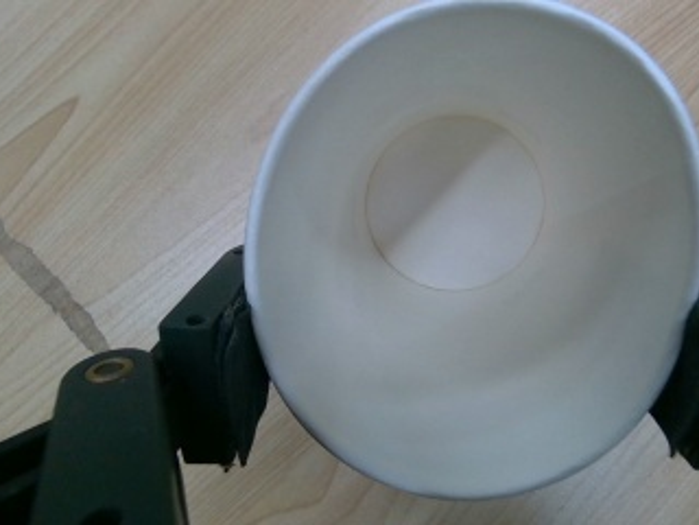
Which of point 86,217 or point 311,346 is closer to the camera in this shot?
point 311,346

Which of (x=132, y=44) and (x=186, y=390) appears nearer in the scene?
(x=186, y=390)

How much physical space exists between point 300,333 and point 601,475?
13.4 centimetres

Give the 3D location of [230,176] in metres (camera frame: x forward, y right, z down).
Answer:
(0.170, -0.041, -0.030)

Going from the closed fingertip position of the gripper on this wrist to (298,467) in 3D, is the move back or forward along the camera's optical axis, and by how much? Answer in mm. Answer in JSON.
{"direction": "forward", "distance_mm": 54}

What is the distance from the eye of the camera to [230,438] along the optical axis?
0.246 ft

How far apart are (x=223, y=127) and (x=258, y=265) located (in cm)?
10.7

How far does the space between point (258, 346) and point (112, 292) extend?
0.114m

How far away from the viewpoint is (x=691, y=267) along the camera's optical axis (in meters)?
0.071

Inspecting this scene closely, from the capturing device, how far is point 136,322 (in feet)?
0.566

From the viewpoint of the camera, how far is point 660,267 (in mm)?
76

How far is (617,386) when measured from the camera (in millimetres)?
78

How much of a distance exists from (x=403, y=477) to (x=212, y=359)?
36 millimetres

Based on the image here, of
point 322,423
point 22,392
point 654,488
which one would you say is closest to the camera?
point 322,423

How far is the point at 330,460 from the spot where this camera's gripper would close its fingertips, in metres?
0.085

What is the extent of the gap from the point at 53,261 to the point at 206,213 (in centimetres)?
5.7

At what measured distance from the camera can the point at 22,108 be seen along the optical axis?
17.8 centimetres

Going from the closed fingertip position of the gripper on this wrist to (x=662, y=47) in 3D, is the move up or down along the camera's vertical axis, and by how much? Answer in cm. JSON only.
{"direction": "up", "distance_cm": 8.4}

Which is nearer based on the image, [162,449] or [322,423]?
[162,449]

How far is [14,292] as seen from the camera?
177 millimetres

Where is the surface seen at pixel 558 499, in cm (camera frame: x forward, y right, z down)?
(15.8, 7.2, 8.2)

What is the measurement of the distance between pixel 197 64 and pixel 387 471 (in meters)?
0.152

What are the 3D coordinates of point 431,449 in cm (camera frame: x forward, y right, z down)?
(8.2, 1.4, 3.3)

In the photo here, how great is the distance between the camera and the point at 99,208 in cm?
17.4

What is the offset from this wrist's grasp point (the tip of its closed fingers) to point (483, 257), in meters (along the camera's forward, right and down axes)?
(0.016, 0.017, -0.009)

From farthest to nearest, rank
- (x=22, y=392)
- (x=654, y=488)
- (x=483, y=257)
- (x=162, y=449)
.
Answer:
(x=22, y=392)
(x=654, y=488)
(x=483, y=257)
(x=162, y=449)

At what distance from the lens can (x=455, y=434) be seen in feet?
0.277
